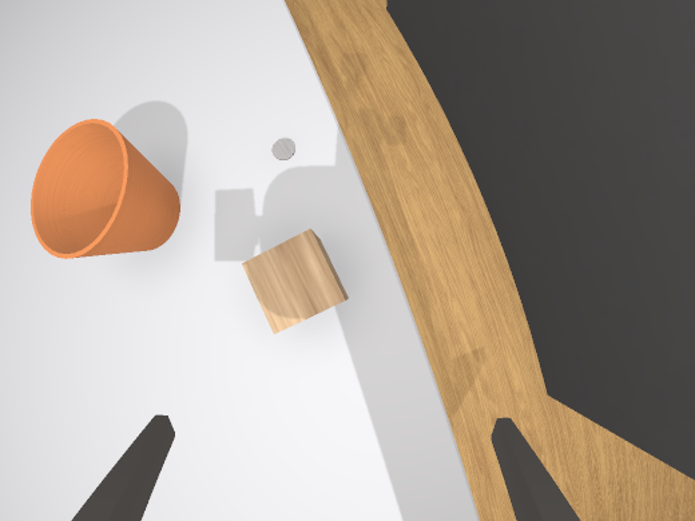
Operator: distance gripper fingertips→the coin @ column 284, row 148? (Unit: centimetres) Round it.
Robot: Right now, the coin @ column 284, row 148 is 22 centimetres from the gripper tips.
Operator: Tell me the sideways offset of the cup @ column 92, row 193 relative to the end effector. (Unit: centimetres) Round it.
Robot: The lateral move that lines the hand up with the cup @ column 92, row 193 is 20 centimetres left.
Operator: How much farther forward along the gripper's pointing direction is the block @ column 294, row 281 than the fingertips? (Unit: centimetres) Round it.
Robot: To be level with the block @ column 294, row 281, the gripper must still advance 12 centimetres.
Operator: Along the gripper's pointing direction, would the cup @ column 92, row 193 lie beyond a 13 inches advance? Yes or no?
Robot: No
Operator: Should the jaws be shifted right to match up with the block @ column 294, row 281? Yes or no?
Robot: No
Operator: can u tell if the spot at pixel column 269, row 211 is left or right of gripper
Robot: In this image, the spot at pixel column 269, row 211 sits on the gripper's left.
